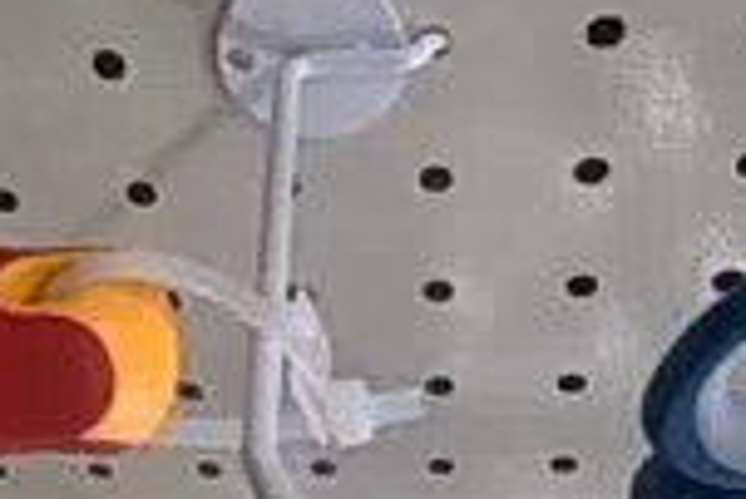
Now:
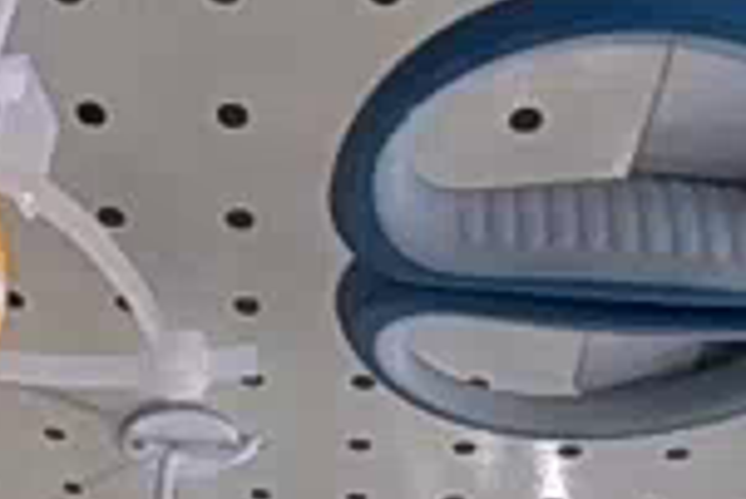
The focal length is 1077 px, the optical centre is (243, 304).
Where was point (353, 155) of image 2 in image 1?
[674, 378]
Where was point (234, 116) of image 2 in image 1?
[440, 291]
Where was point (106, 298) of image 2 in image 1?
[308, 459]
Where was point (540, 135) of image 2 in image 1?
hidden
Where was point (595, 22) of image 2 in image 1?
out of view
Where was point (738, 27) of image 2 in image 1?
out of view
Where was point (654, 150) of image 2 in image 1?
out of view
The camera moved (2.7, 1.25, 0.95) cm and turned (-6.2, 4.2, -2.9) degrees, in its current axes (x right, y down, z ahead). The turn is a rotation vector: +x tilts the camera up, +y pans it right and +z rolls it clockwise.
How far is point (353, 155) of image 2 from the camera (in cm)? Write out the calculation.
Same point in image 1: (674, 378)
Lens distortion: small
Corrected for the turn = (674, 378) rotated by (6.2, -4.2, 2.9) degrees = (583, 280)
Disparity in x = 583 - 353 = 230 px
Pixels from centre = 583 - 243 = 340 px
Depth = (focal length * move right - pixels from centre * move ahead) / disparity = (1077 * 2.7 - 340 * 0.95) / 230 = (2907.9 - 323) / 230 = 2584.9 / 230 = 11.2 cm
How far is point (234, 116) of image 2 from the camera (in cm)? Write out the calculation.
Same point in image 1: (440, 291)
Lens distortion: small
Corrected for the turn = (440, 291) rotated by (6.2, -4.2, 2.9) degrees = (364, 183)
Disparity in x = 364 - 234 = 130 px
Pixels from centre = 364 - 243 = 121 px
Depth = (focal length * move right - pixels from centre * move ahead) / disparity = (1077 * 2.7 - 121 * 0.95) / 130 = (2907.9 - 114.95) / 130 = 2792.95 / 130 = 21.5 cm
